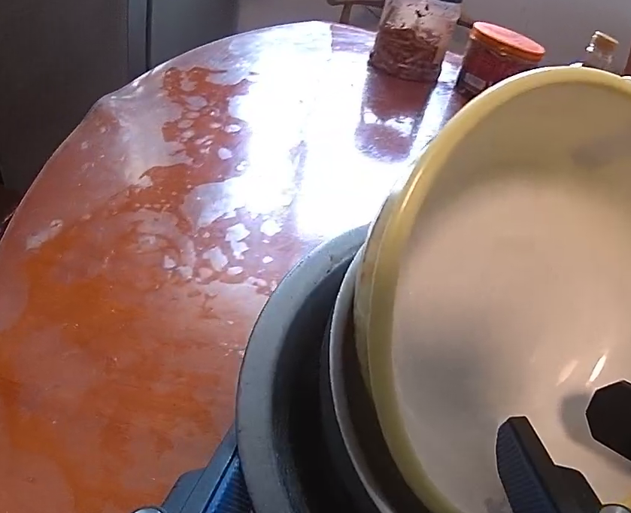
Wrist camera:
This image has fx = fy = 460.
Of the surface at (x=212, y=62) and the surface at (x=125, y=10), which one is farther from the camera?
the surface at (x=125, y=10)
Can you tell me whether the surface at (x=81, y=221) or the surface at (x=284, y=142) is closer to the camera?
the surface at (x=81, y=221)
Depth order question: does the surface at (x=389, y=35) come after the surface at (x=180, y=140) going away from the camera?
yes
